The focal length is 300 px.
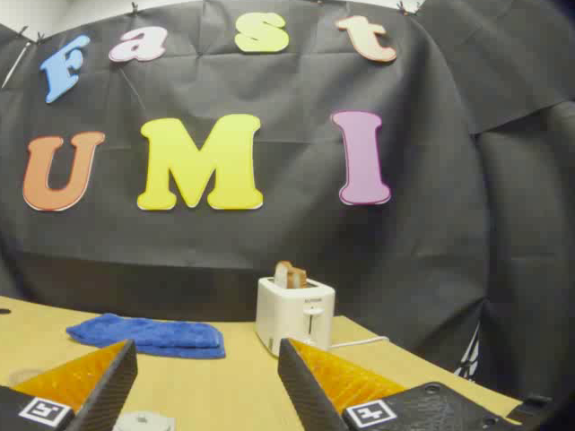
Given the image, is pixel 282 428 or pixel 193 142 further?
pixel 193 142

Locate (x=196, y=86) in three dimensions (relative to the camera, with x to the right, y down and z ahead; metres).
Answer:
(-0.261, -0.461, 0.770)

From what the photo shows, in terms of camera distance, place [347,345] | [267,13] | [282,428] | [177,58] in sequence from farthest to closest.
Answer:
[267,13]
[177,58]
[347,345]
[282,428]

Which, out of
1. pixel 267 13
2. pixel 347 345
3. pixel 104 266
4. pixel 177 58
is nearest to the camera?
pixel 347 345

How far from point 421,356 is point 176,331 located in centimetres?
76.0

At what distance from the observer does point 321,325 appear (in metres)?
0.522

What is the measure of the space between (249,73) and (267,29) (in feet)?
0.871

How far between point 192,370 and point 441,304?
74.2cm

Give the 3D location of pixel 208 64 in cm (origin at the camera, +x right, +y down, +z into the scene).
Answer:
(-22.5, -56.7, 78.6)

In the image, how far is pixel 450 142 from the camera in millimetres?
796

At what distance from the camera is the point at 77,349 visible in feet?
1.306

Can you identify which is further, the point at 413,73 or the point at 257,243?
the point at 413,73

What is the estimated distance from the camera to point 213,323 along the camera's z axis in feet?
2.294

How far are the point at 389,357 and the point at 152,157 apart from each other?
2.731 ft

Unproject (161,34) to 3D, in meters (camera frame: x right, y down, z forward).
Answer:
(-0.408, -0.776, 0.779)

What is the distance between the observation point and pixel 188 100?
757 millimetres

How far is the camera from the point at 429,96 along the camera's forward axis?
80.4cm

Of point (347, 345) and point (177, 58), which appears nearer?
point (347, 345)

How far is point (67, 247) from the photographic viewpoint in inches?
25.31

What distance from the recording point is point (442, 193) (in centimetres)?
78.4

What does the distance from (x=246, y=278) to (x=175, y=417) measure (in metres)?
0.468

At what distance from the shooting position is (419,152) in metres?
0.790

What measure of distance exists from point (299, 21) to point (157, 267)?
108.8cm
